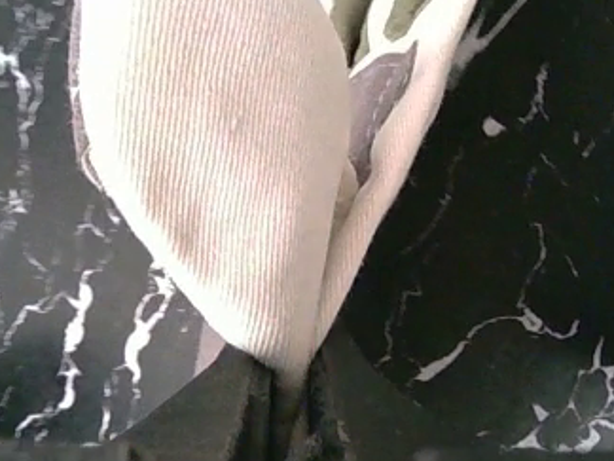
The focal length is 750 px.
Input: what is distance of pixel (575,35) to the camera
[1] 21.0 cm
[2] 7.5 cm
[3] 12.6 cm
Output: [1] 21.0 cm
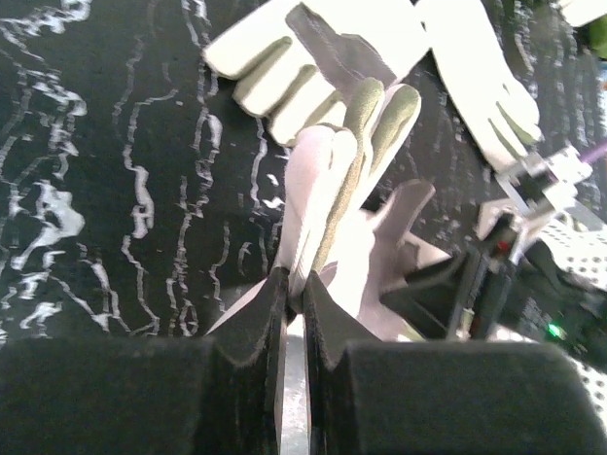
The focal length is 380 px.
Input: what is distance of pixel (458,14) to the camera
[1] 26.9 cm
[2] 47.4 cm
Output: [2] 47.4 cm
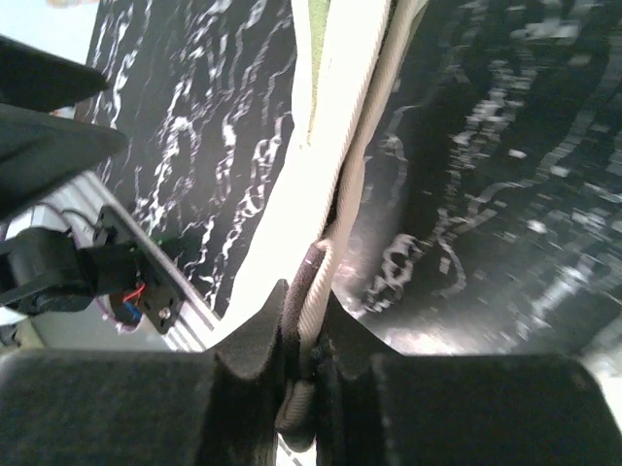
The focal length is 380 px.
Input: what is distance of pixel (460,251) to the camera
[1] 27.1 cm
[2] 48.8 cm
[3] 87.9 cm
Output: [1] 27.1 cm
